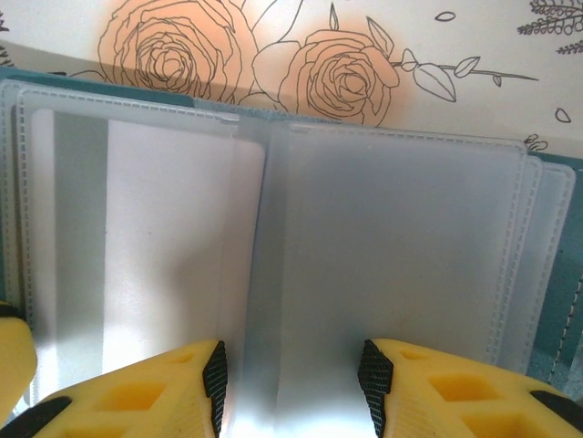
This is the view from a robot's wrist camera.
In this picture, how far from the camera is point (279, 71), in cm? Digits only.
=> 8.6
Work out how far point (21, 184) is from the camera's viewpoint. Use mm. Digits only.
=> 85
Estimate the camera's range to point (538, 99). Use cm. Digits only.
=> 8.3
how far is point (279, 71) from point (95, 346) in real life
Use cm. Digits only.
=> 8.5
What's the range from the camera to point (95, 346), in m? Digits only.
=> 0.093
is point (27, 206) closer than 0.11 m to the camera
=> yes
